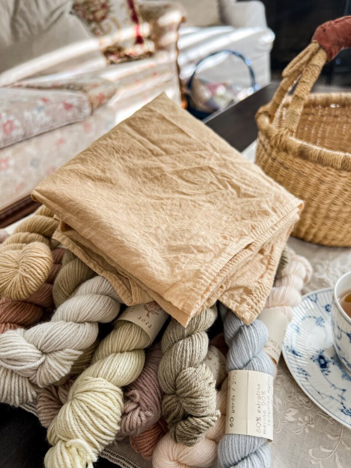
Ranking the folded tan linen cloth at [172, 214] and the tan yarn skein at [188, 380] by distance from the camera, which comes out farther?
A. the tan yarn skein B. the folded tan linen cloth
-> B
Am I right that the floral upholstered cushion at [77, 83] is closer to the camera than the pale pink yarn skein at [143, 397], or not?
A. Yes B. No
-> B
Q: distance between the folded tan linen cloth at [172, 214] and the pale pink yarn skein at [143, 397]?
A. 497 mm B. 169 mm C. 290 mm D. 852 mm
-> B
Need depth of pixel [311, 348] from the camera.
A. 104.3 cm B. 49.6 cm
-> B
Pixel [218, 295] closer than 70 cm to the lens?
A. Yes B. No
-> A
